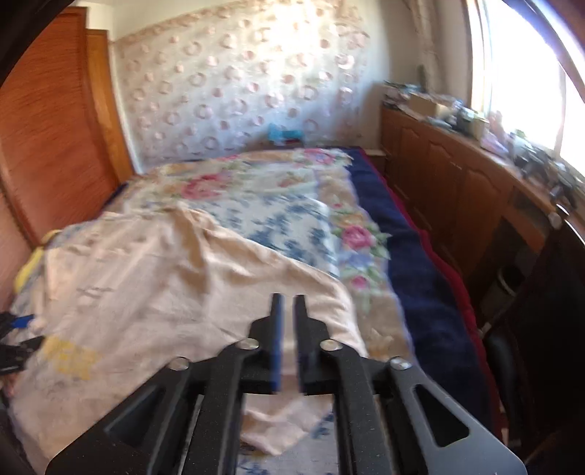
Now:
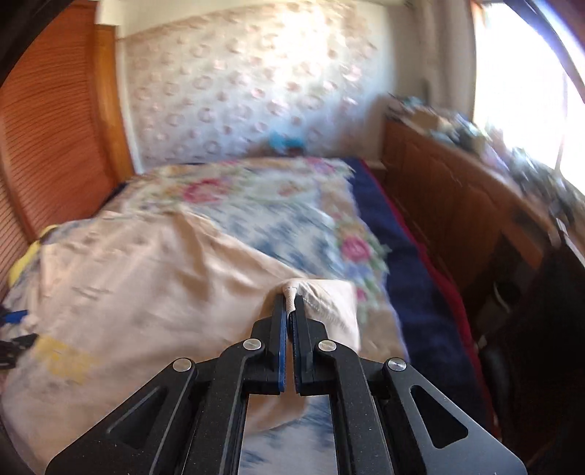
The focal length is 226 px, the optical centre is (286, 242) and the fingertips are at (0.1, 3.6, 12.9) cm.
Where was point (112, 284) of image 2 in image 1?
[115, 282]
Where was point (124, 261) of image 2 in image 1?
[125, 260]
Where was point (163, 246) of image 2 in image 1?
[162, 242]
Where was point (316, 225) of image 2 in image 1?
[314, 215]
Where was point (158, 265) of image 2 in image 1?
[158, 261]
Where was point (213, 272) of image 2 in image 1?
[211, 265]
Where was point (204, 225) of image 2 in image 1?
[201, 220]
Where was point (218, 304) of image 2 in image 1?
[217, 295]
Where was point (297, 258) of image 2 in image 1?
[294, 248]
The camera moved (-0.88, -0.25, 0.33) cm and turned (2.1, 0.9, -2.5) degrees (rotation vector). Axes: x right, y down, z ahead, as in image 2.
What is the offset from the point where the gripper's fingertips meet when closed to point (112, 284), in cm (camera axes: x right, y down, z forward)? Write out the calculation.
Match in image 1: (115, 282)
Lens distortion: too large to triangulate
Estimated depth: about 22.6 cm
Right of the camera: about -22.6 cm
Down from the camera: about 5.4 cm
Offset = (right, down, depth) - fingertips = (-22.6, 5.4, 22.6) - (0.1, 3.6, 12.9) = (-22.7, 1.8, 9.7) cm
Would closing now pinch that exact spot? no
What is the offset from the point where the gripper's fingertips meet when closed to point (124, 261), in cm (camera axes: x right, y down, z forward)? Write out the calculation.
Match in image 1: (125, 260)
Lens distortion: too large to triangulate
Estimated depth: about 25.4 cm
Right of the camera: about -22.5 cm
Down from the camera: about 2.7 cm
Offset = (right, down, depth) - fingertips = (-22.5, 2.7, 25.4) - (0.1, 3.6, 12.9) = (-22.6, -0.9, 12.5) cm
Would closing now pinch that exact spot? no
